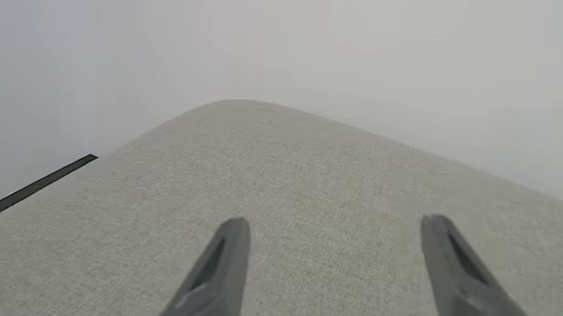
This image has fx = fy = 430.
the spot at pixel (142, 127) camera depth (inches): 34.6
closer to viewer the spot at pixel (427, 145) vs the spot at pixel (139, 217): spot at pixel (139, 217)
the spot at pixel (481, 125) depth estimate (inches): 23.0
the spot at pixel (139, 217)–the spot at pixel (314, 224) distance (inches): 4.8
